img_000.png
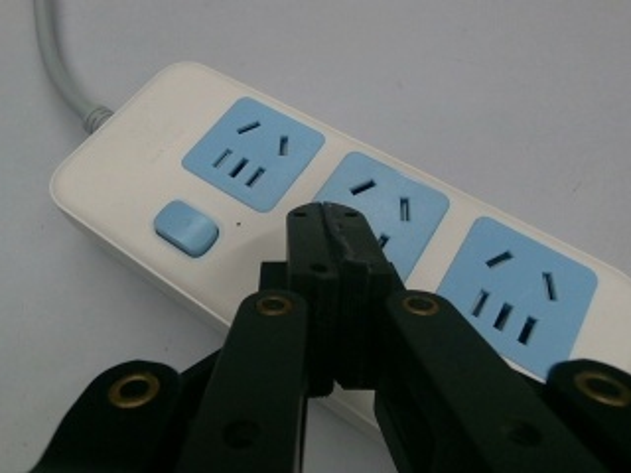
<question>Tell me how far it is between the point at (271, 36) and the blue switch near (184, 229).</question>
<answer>Roughly 4.9 inches in a straight line.</answer>
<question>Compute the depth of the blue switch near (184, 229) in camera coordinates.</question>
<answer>Maybe 4.7 inches.</answer>
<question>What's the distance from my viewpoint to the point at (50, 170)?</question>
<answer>Its depth is about 6.4 inches.</answer>
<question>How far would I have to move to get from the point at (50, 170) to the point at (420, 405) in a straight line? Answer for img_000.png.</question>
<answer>They're about 6.5 inches apart.</answer>
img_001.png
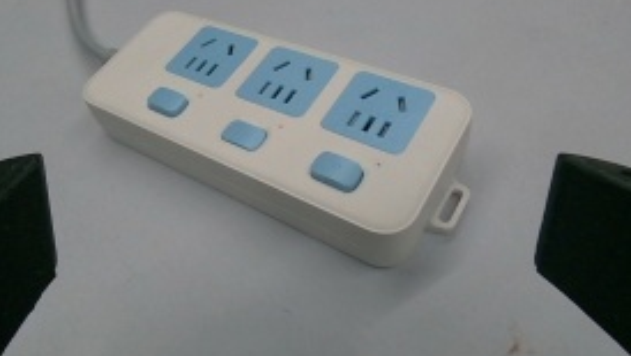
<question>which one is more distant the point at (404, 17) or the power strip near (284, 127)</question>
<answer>The point at (404, 17) lies farther out.</answer>
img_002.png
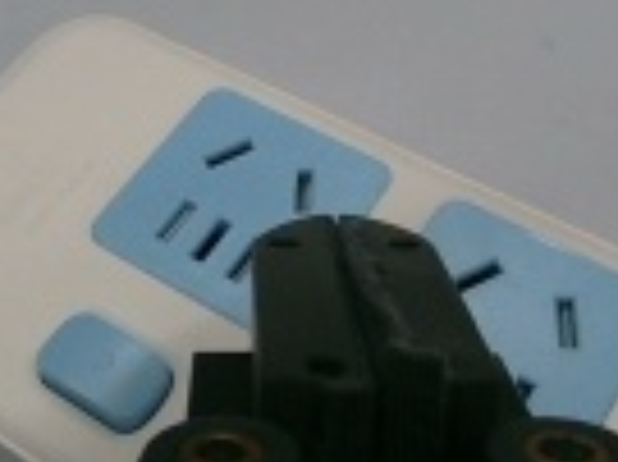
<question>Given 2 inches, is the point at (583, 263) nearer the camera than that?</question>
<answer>Nope</answer>
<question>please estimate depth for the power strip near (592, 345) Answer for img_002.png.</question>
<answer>5.2 inches from the camera.</answer>
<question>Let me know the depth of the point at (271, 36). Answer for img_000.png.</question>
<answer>That's 7.8 inches.</answer>
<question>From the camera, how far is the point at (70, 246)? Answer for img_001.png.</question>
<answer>Close to 8.3 inches.</answer>
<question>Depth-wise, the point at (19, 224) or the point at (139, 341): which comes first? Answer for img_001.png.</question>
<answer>The nearer one is the point at (19, 224).</answer>
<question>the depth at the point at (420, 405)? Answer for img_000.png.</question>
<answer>Looks like 2.5 inches.</answer>
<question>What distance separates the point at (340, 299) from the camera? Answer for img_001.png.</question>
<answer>The camera is 7.4 inches from the point at (340, 299).</answer>
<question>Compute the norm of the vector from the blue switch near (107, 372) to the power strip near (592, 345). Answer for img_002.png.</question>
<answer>Best guess: 2.6 inches.</answer>
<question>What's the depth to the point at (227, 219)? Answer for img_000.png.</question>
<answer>Close to 4.8 inches.</answer>
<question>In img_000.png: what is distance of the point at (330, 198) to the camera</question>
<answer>I'd estimate 5.0 inches.</answer>
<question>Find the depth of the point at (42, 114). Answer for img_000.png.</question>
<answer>Close to 6.9 inches.</answer>
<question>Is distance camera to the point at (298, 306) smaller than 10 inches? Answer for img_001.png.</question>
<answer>Yep</answer>
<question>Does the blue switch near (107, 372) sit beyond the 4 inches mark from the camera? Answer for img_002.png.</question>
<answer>Yep</answer>
